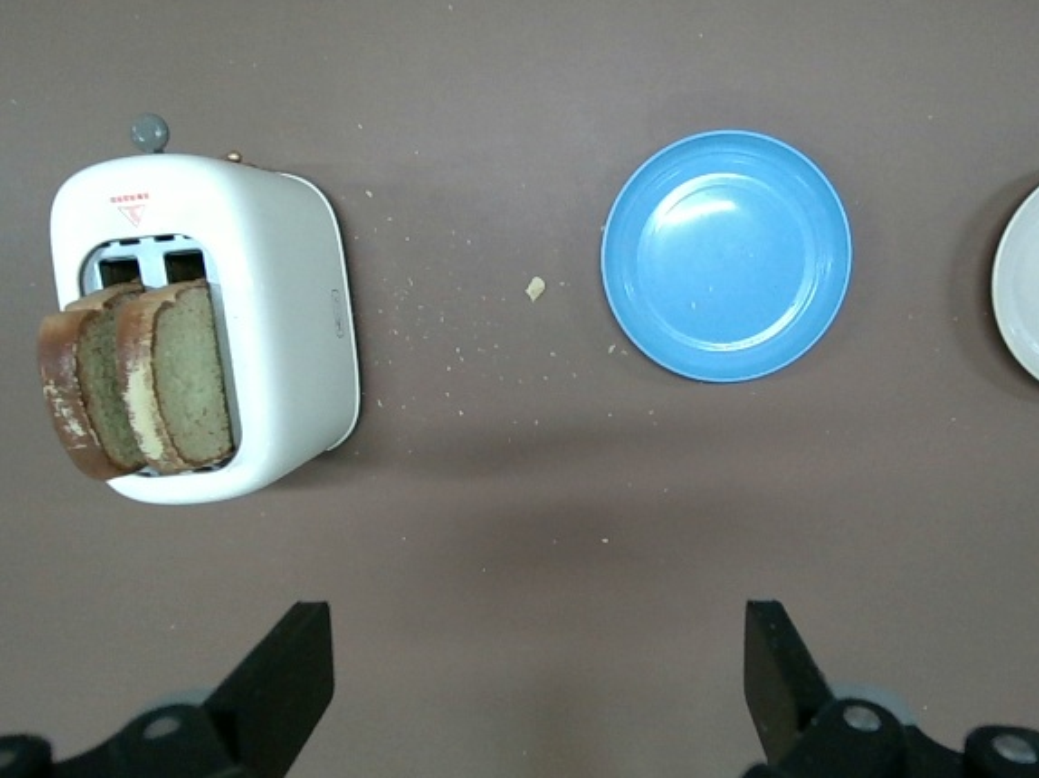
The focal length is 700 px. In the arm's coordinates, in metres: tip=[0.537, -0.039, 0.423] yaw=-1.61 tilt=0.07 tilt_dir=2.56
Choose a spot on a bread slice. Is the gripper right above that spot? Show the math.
Bread slice: at (167, 330)
Where the gripper would land: (591, 349)
Gap right in the image: about -0.228 m
Gap up in the image: about 0.044 m
Image right, in the arm's axes = (cos(yaw), sin(yaw)) = (cos(-1.61), sin(-1.61)) = (-0.039, -0.999)
Image up, in the arm's axes = (-sin(yaw), cos(yaw)) = (0.999, -0.039)
Move = gap right * image right + gap up * image up = -0.228 * (-0.039, -0.999) + 0.044 * (0.999, -0.039) = (0.053, 0.226) m
New position = tip + move = (0.537, -0.039) + (0.053, 0.226) = (0.590, 0.187) m
Length of the move = sqrt(0.053^2 + 0.226^2) = 0.232 m
Lined up (within 0.02 m)? 0.232 >= 0.02, so no
